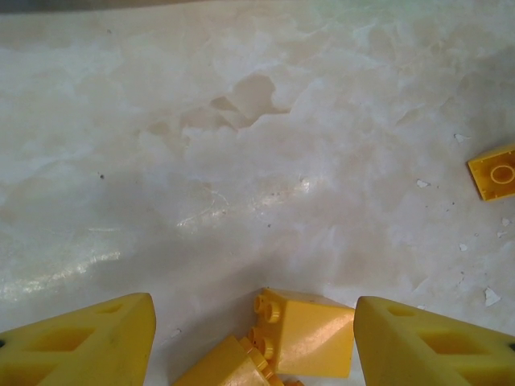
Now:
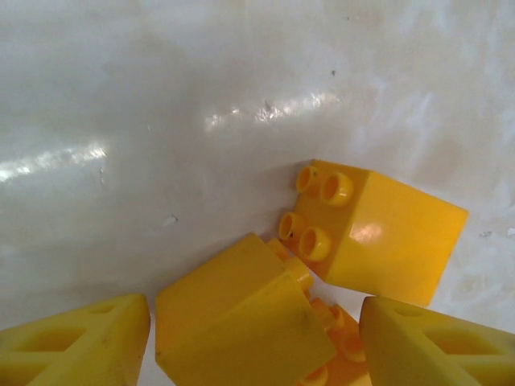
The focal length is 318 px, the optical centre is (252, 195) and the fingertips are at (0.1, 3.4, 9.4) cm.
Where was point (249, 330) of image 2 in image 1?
out of view
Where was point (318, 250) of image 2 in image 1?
[267, 352]
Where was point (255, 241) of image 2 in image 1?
[232, 340]
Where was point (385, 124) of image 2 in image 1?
[309, 250]
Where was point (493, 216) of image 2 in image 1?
[403, 298]
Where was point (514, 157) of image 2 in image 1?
[405, 255]
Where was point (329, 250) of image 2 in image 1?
[273, 352]
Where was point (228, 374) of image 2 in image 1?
out of view
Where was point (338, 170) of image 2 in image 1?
[272, 300]
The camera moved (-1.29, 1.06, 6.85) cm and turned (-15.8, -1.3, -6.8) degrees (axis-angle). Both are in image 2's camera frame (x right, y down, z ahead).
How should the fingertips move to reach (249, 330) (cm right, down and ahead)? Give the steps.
Same point in image 1: out of view, so can't triangulate
Depth ≈ 7.8 cm
Right of the camera = (x - centre x) * depth / focal length = (249 - 252) * 7.8 / 318 = -0.1 cm
Down from the camera = (y - centre y) * depth / focal length = (330 - 195) * 7.8 / 318 = 3.3 cm
Offset = (right, down, depth) - fingertips = (-0.1, 3.3, 7.8) - (0.1, 3.4, 9.4) = (-0.2, -0.1, -1.6) cm
Between the fingers? yes
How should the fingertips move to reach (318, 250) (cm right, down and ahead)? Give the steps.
Same point in image 1: (267, 352)
Lens distortion: small
Corrected for the turn = (267, 352) rotated by (15.8, 1.3, 6.8) degrees = (260, 255)
Parallax in x = 260 - 318 = -58 px
Pixels from centre = 260 - 252 = 8 px
Depth = (focal length * move right - pixels from centre * move ahead) / parallax = (318 * (-1.29) - 8 * 6.85) / (-58) = (-410.22 - 54.8) / (-58) = -465.02 / (-58) = 8.0 cm
Right of the camera = (x - centre x) * depth / focal length = (318 - 252) * 8.0 / 318 = 1.7 cm
Down from the camera = (y - centre y) * depth / focal length = (250 - 195) * 8.0 / 318 = 1.4 cm
Offset = (right, down, depth) - fingertips = (1.7, 1.4, 8.0) - (0.1, 3.4, 9.4) = (1.6, -2.0, -1.4) cm
Between the fingers? no
